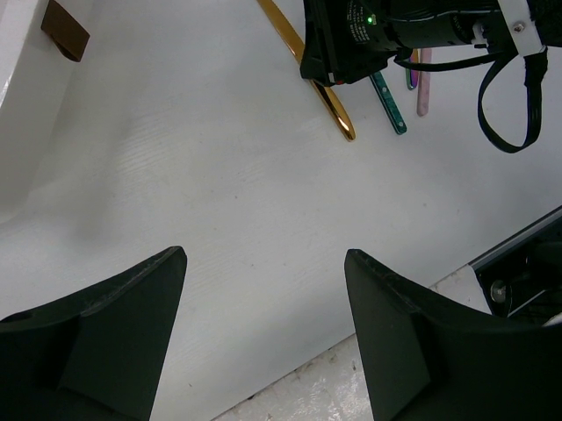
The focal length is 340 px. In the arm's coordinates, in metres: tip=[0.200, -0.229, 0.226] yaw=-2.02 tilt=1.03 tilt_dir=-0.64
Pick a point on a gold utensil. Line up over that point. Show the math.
Gold utensil: at (282, 25)
Going straight down, the gripper lands at: (211, 254)
Gap right in the picture ≈ 0.069 m
Gap up in the picture ≈ 0.254 m
Picture right, in the arm's axes = (cos(yaw), sin(yaw)) = (cos(-2.02), sin(-2.02)) = (-0.434, -0.901)
Picture up, in the arm's axes = (-sin(yaw), cos(yaw)) = (0.901, -0.434)
Move = gap right × picture right + gap up × picture up = 0.069 × (-0.434, -0.901) + 0.254 × (0.901, -0.434) = (0.199, -0.172) m
New position = tip + move = (0.200, -0.229) + (0.199, -0.172) = (0.399, -0.401) m
Length of the move = √(0.199² + (-0.172)²) = 0.263 m
Already lined up (within 0.02 m)? 0.263 ≥ 0.02, so no
